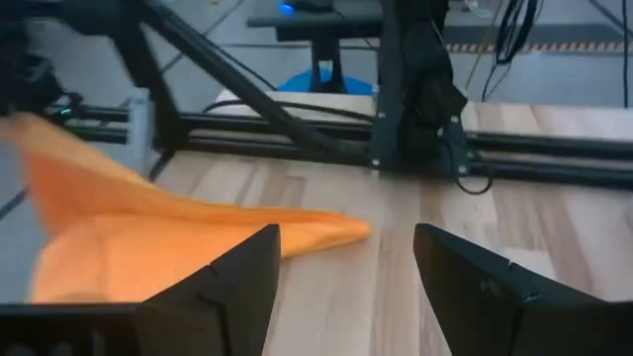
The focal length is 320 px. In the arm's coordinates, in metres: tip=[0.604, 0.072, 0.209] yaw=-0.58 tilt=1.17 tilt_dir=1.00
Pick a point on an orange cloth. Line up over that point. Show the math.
Orange cloth: at (136, 236)
Where the gripper would land: below the picture
Gap right in the picture: about -0.222 m
Gap up in the picture: about 0.150 m
Picture right, in the arm's axes = (cos(yaw), sin(yaw)) = (cos(-0.58), sin(-0.58)) = (0.836, -0.548)
Picture up, in the arm's axes = (-sin(yaw), cos(yaw)) = (0.548, 0.836)
Move = gap right * picture right + gap up * picture up = -0.222 * (0.836, -0.548) + 0.150 * (0.548, 0.836) = (-0.103, 0.247) m
Goal = tip + move = (0.604, 0.072) + (-0.103, 0.247) = (0.501, 0.319) m
Distance to move = sqrt((-0.103)^2 + 0.247^2) = 0.268 m
Lined up to begin with (within 0.02 m)? 0.268 >= 0.02, so no
